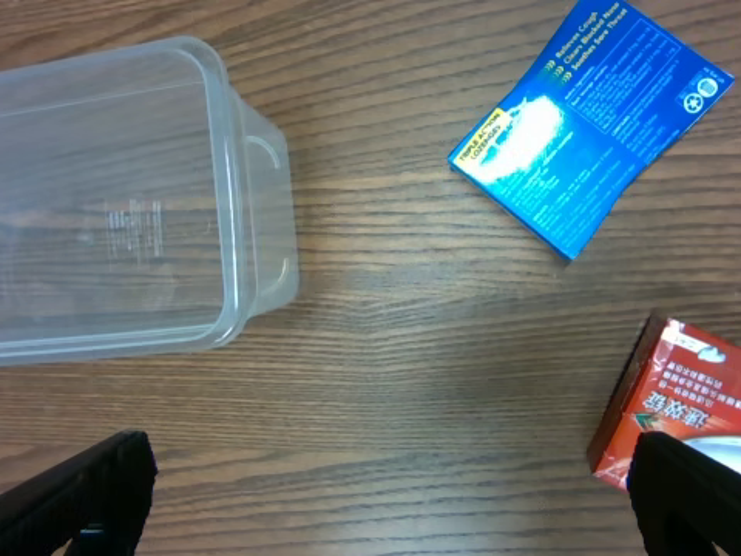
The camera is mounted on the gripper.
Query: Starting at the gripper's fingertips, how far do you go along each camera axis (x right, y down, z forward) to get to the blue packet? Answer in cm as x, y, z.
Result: 11.1, -12.3, 14.3
